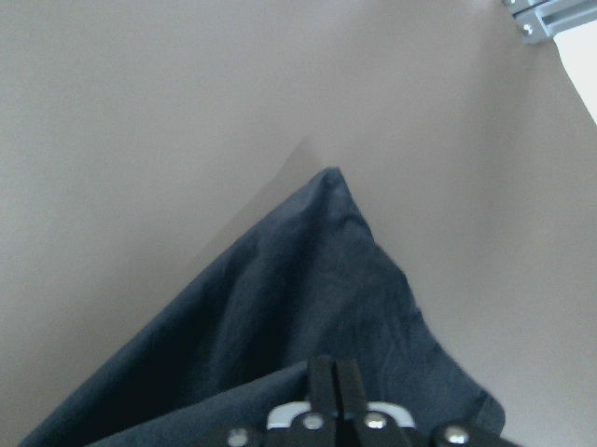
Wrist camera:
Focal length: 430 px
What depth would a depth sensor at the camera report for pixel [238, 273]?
around 27.0 cm
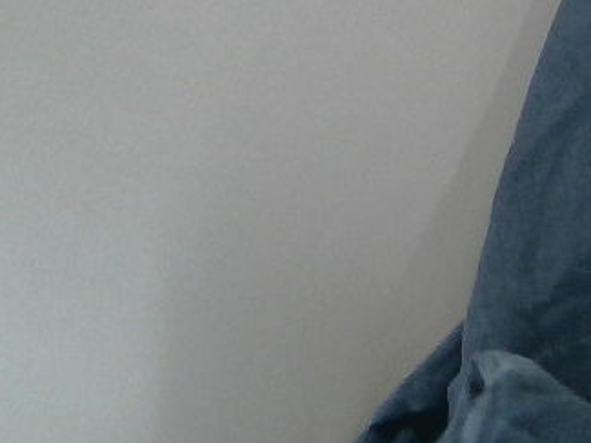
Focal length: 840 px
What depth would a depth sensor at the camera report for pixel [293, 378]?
around 32.8 cm
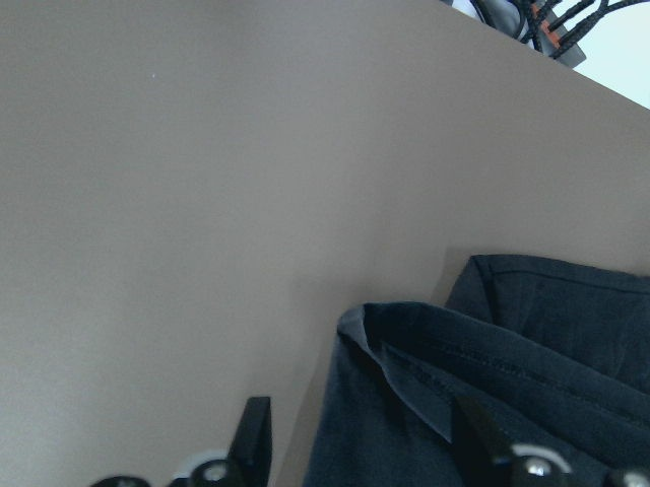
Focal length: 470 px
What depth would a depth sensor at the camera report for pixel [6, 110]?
around 22.5 cm
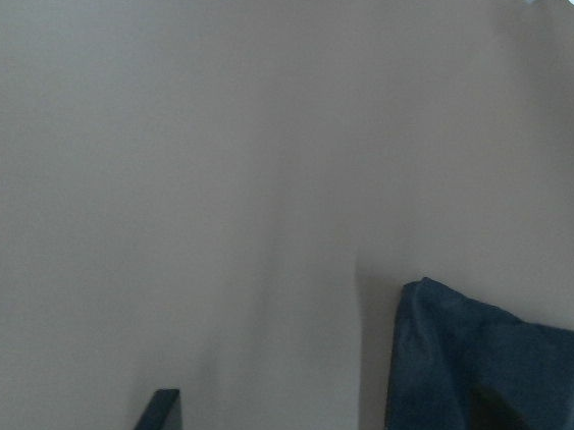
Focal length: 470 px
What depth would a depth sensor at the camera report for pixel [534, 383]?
around 24.6 cm
